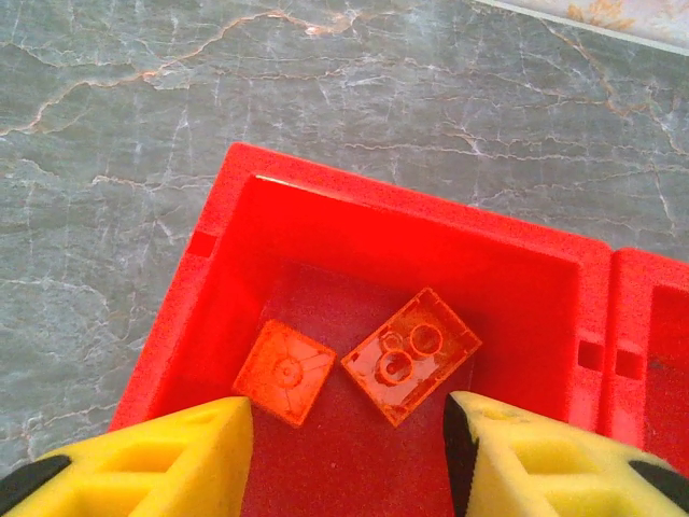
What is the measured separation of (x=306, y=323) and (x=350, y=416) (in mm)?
44

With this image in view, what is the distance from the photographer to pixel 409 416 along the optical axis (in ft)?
0.584

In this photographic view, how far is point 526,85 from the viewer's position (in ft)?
0.778

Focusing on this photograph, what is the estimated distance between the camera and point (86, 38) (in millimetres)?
238

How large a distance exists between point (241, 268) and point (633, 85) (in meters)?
0.246

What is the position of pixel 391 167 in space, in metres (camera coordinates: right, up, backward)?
(0.027, 0.047, -0.218)

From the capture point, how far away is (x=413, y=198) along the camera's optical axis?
0.126m

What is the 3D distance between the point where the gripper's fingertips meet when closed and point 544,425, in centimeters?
4.1

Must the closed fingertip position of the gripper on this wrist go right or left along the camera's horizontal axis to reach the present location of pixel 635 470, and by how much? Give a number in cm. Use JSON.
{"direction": "right", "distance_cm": 4.1}

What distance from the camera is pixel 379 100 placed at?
9.08 inches

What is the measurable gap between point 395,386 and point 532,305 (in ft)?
0.196

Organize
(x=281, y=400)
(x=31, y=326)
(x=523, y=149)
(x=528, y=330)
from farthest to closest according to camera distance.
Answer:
(x=523, y=149), (x=31, y=326), (x=281, y=400), (x=528, y=330)

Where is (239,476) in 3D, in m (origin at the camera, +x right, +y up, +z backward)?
(-0.021, -0.045, -0.088)

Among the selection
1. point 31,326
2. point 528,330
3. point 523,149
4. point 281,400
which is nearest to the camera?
point 528,330

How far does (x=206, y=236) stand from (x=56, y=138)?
15.7cm

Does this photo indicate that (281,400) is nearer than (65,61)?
Yes

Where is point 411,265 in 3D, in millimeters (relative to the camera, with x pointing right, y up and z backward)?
(26, -2, -154)

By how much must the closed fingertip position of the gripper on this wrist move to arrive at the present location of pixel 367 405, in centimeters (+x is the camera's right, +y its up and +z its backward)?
(1.1, -2.7, -8.5)

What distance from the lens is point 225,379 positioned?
157 millimetres

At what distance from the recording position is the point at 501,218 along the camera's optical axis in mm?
126

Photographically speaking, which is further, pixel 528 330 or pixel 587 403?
pixel 528 330

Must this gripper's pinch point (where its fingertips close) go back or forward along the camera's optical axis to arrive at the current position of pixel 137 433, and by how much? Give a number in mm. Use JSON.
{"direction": "back", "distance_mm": 20}

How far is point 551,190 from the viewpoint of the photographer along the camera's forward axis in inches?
8.55

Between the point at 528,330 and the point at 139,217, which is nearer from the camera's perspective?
the point at 528,330

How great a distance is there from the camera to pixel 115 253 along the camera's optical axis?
0.655 feet

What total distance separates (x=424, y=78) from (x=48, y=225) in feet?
0.687

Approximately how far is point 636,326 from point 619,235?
4.58 inches
